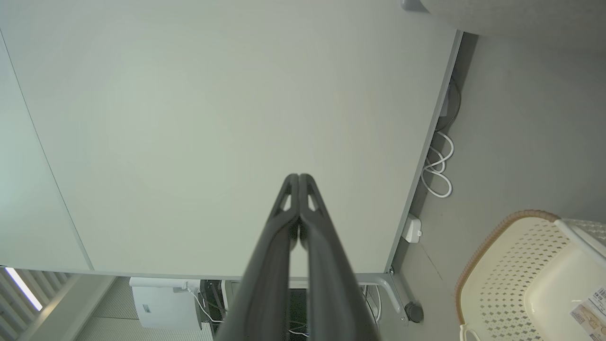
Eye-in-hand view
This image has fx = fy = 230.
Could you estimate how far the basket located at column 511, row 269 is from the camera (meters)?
About 0.413 m from the camera.
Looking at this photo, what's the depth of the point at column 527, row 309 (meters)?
0.429 m, roughly.
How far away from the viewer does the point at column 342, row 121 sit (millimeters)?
Around 658 mm.
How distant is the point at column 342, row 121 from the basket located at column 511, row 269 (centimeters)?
Best guess: 49.4 cm.
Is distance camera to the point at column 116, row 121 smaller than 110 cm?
yes
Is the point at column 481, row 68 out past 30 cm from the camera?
yes
